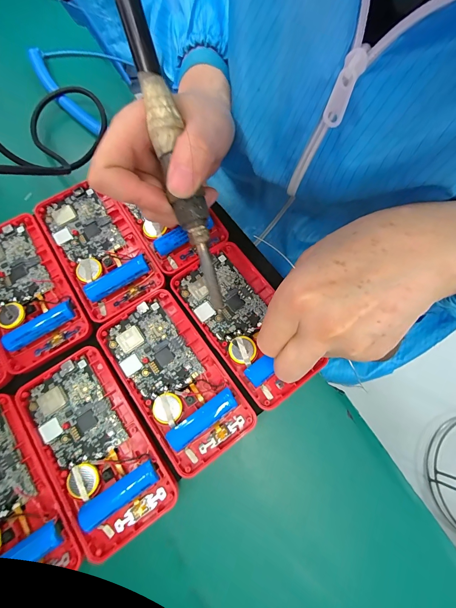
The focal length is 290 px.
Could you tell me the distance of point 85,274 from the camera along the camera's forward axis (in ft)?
0.75

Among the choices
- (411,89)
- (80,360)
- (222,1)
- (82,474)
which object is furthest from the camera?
(222,1)

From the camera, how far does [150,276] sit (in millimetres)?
231

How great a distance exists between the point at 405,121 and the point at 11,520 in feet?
1.04

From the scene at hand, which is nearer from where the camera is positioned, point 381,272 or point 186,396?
point 381,272

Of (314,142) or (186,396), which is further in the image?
(186,396)

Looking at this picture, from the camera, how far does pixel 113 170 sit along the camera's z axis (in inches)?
6.16

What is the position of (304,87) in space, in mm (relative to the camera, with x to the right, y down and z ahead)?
(43, -122, 164)

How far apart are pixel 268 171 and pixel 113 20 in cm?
59.6

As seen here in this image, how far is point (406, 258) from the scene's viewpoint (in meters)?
0.14

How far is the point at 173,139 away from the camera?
15.7 centimetres

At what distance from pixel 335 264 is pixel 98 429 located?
18.3 cm

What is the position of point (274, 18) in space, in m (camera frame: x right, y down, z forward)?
(0.026, -0.161, 0.165)

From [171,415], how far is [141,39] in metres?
0.22

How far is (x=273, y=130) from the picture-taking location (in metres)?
0.20

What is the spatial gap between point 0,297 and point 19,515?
150 mm

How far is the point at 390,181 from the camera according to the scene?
6.47 inches

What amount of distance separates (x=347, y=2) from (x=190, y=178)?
0.344ft

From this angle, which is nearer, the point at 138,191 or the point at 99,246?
the point at 138,191

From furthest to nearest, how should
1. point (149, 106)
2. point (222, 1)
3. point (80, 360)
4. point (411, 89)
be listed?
1. point (222, 1)
2. point (80, 360)
3. point (149, 106)
4. point (411, 89)

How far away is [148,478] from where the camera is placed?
0.18m

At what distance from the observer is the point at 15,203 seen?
0.884 feet

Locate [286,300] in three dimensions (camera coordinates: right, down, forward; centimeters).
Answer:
(3.0, -0.2, 14.9)
